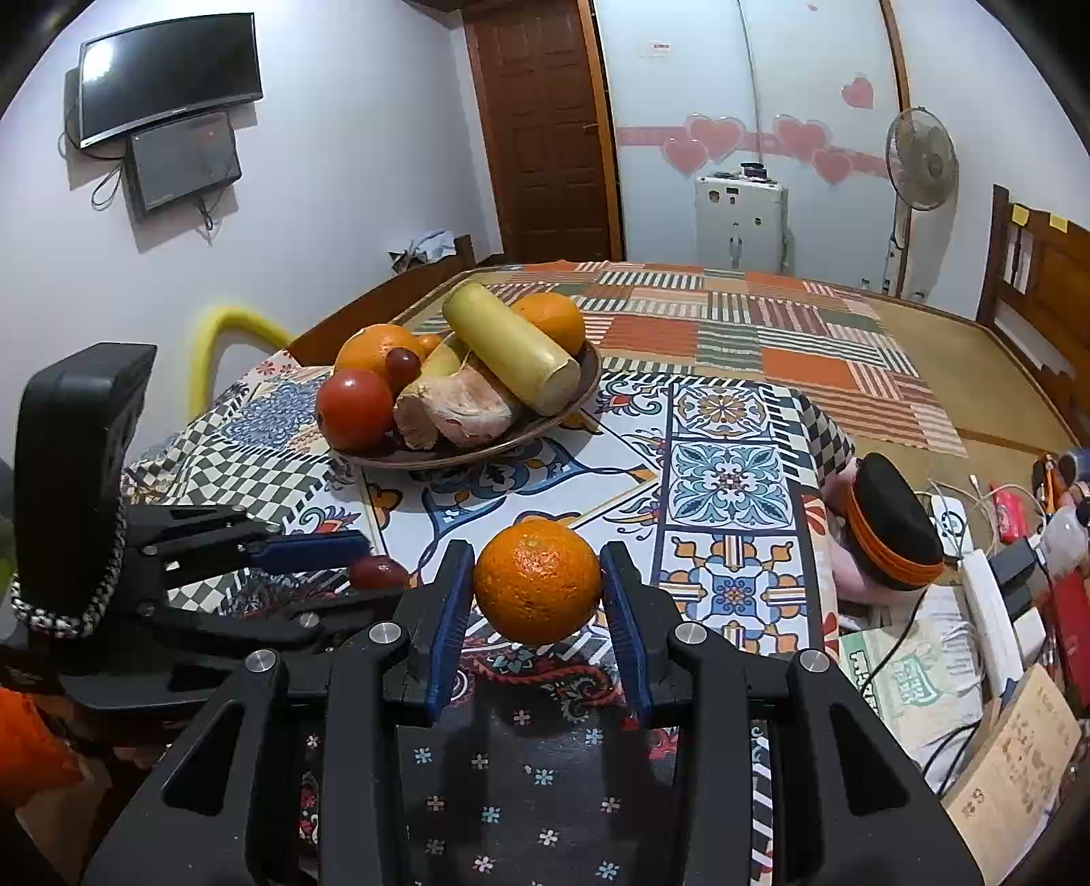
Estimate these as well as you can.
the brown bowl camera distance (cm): 23
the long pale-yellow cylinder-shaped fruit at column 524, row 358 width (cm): 4
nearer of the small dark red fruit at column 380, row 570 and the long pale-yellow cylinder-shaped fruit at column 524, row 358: small dark red fruit
